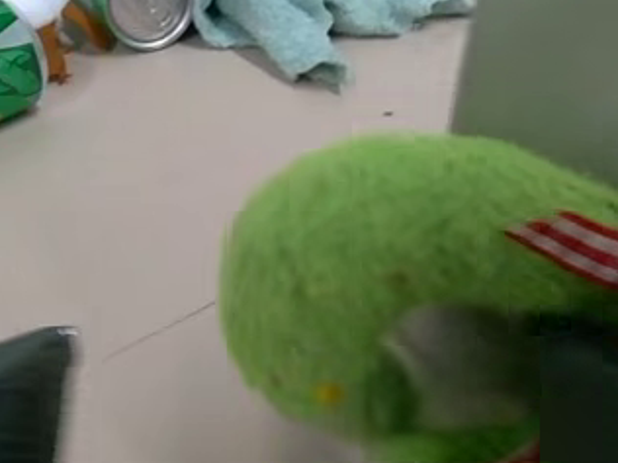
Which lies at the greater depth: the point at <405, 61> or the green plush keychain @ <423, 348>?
I'd go with the point at <405, 61>.
